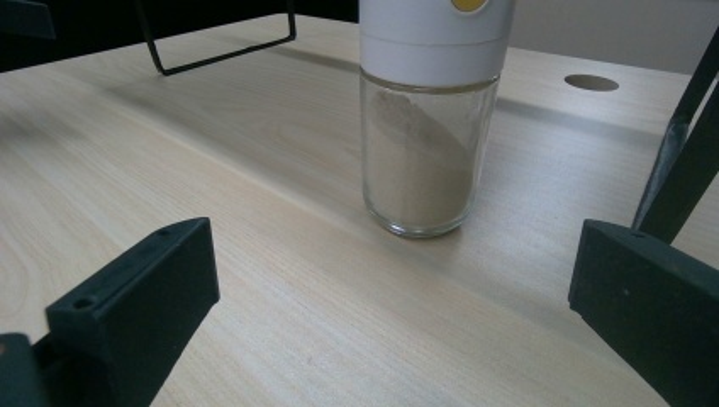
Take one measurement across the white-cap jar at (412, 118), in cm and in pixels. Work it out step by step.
Real size ≈ 4.7 cm
Endpoints: (363, 118), (489, 118)
Size in the image = 489 − 363 = 126 px
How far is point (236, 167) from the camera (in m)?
0.210
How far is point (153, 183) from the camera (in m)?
0.197
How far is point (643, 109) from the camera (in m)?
0.263
